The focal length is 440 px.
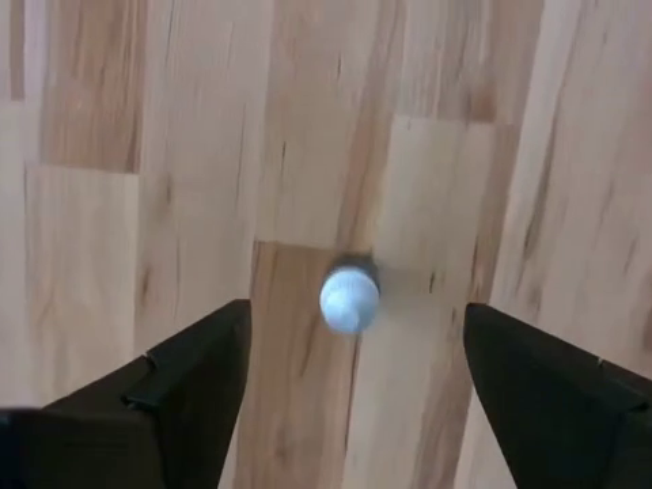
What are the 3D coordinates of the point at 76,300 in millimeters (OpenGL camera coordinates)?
(-97, -22, -169)

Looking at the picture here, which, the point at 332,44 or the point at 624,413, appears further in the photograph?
the point at 332,44

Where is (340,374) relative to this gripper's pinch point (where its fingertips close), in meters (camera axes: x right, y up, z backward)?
(-0.005, -0.030, -0.059)

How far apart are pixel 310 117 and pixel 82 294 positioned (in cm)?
11.0

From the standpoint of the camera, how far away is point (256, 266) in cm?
16.3

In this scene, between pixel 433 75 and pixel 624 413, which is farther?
pixel 433 75

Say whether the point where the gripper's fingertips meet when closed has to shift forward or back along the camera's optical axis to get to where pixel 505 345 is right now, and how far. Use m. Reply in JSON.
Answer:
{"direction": "back", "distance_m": 0.022}

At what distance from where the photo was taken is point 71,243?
166 mm

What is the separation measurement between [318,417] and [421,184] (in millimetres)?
98

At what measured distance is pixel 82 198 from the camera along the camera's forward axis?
6.39 inches

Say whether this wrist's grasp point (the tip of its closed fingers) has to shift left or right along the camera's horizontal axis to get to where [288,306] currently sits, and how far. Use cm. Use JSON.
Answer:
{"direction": "left", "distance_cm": 2.4}

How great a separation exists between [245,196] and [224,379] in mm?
86

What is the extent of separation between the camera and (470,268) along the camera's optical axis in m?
0.158

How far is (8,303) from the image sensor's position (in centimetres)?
17.1

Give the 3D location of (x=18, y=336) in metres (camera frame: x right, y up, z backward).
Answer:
(-0.123, -0.037, -0.173)

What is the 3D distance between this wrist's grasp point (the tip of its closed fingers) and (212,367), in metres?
0.044

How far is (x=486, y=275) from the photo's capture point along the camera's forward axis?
15.8 cm

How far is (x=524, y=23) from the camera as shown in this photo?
143mm

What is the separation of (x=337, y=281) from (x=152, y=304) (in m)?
0.080

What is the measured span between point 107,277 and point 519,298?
6.05 inches

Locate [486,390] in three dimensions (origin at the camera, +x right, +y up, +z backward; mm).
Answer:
(35, -32, -96)

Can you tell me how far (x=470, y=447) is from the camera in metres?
0.170

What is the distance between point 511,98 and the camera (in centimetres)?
14.8

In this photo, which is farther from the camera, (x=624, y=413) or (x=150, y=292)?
(x=150, y=292)

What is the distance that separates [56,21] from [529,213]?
178 millimetres
